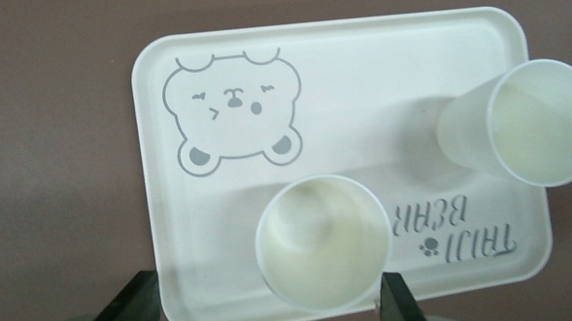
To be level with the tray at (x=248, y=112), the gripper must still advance 13.0 centimeters.
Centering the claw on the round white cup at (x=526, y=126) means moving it 18.2 centimeters right and 7.0 centimeters up.
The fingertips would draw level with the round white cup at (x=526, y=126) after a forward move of 11.8 centimeters.
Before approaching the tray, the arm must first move 2.4 centimeters left and 8.1 centimeters up.
